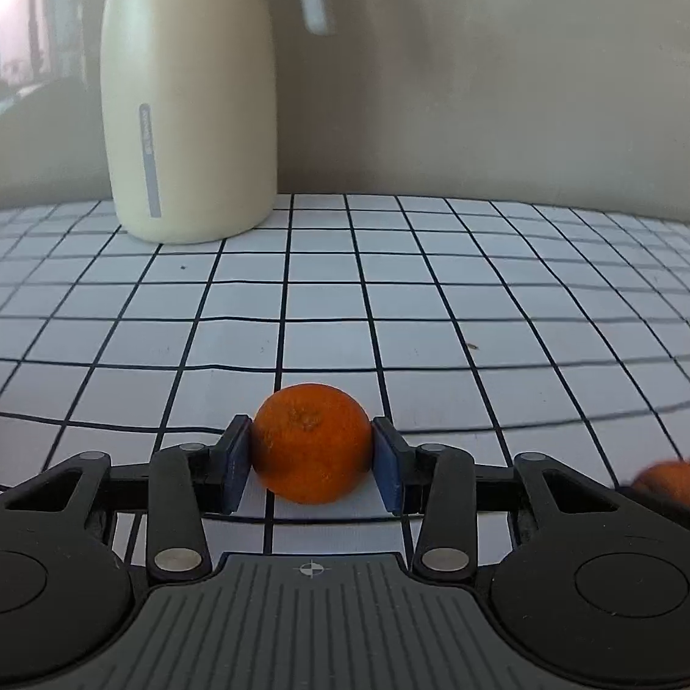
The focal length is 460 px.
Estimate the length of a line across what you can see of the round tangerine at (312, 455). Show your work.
Actual span ≈ 3.8 cm
Edge pixels: (310, 384), (314, 504)
Apparent span = sqrt((314 - 310)^2 + (504 - 384)^2) = 120 px
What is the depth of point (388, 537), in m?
0.141
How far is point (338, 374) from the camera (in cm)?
21.0
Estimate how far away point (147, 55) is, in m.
0.243
